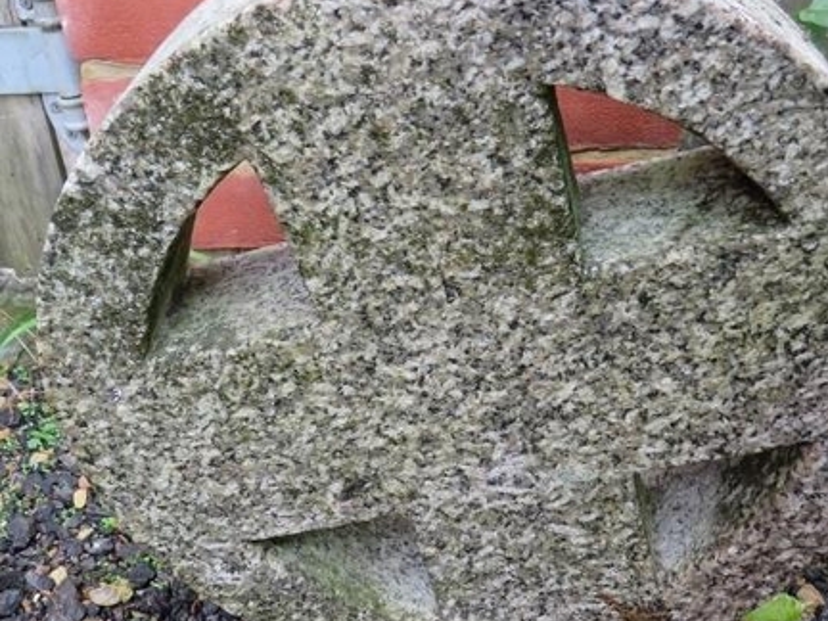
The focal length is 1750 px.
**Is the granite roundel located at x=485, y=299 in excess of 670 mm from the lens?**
yes

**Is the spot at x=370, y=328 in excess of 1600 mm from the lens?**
no

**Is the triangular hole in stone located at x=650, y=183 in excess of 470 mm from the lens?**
yes

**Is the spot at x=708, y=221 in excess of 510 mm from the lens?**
yes

